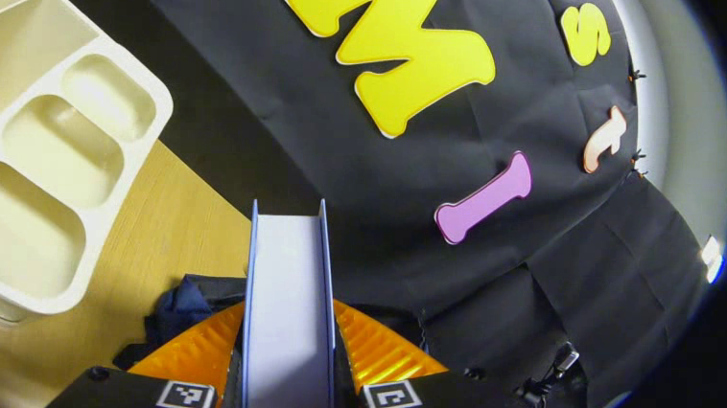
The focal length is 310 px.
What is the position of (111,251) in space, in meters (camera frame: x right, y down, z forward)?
(-0.279, 0.071, 0.255)

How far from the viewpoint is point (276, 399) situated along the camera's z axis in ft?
0.292

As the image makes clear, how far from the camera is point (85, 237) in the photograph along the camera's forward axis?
0.120 m

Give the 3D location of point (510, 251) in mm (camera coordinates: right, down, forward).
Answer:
(455, 166, 840)

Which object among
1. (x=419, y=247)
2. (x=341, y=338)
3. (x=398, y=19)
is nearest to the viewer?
(x=341, y=338)

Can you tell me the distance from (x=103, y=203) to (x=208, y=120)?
0.354 m

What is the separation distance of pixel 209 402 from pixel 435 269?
806mm

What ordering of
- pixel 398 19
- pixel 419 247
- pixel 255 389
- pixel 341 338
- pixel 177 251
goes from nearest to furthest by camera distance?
pixel 255 389 < pixel 341 338 < pixel 177 251 < pixel 398 19 < pixel 419 247

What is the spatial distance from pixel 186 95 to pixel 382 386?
0.502m

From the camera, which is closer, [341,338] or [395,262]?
[341,338]

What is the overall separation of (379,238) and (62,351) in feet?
2.148

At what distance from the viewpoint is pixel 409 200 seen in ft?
2.176

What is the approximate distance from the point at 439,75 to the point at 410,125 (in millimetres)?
127

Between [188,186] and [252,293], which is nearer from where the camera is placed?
[252,293]

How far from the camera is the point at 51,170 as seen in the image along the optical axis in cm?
11.4

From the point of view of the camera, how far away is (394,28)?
1.421 ft

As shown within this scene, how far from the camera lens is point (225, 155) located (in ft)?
1.640

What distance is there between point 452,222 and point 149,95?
66.4 cm

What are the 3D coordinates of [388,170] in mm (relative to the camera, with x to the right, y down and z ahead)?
(53, -74, 613)

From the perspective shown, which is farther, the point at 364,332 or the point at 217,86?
the point at 217,86

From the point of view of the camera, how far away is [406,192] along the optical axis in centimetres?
65.1

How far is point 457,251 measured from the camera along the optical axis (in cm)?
79.0

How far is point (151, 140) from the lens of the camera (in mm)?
187
